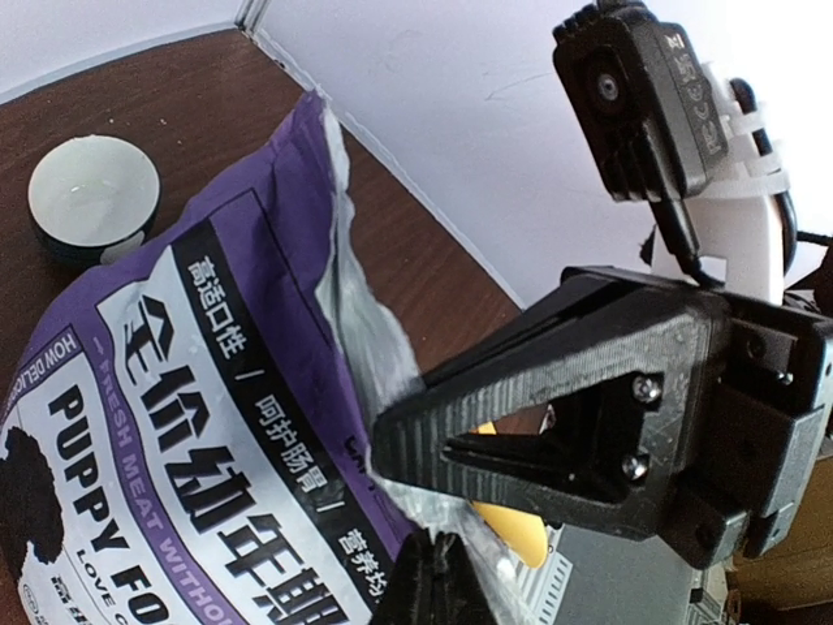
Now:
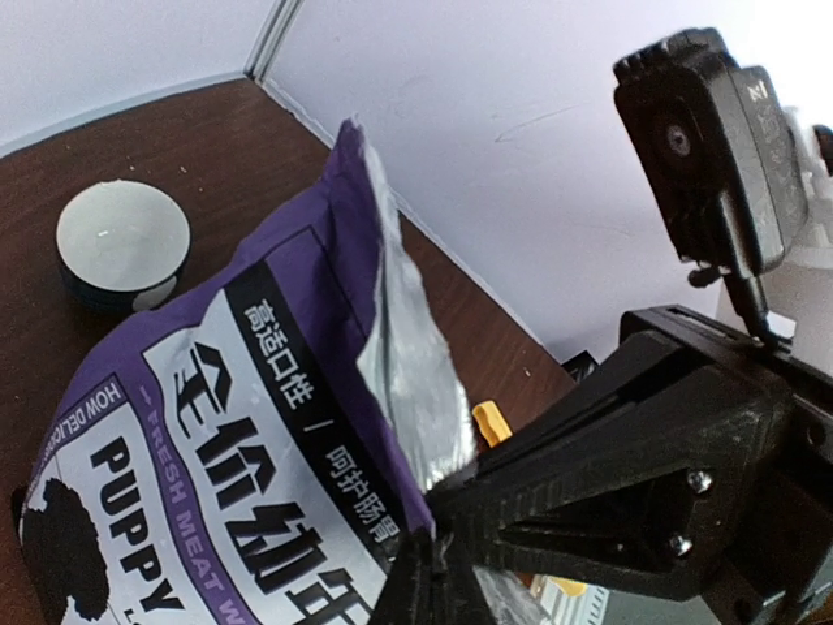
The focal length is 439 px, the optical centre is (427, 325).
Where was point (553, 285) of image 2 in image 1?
[539, 249]
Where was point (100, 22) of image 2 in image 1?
out of view
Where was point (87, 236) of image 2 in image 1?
[60, 192]
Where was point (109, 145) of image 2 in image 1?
[90, 98]
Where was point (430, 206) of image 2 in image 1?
[417, 162]
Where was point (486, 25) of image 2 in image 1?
out of view
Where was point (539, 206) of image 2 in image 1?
[528, 167]
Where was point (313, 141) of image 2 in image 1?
[300, 93]
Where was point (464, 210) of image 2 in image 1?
[451, 167]
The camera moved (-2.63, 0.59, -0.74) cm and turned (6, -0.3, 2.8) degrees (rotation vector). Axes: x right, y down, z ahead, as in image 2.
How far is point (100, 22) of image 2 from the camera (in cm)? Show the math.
Match in image 1: out of view, so can't triangulate
Estimated depth ≈ 29.6 cm
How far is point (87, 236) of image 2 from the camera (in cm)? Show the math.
Match in image 1: (60, 192)
Lens distortion: too large to triangulate
Estimated depth ≈ 27.6 cm
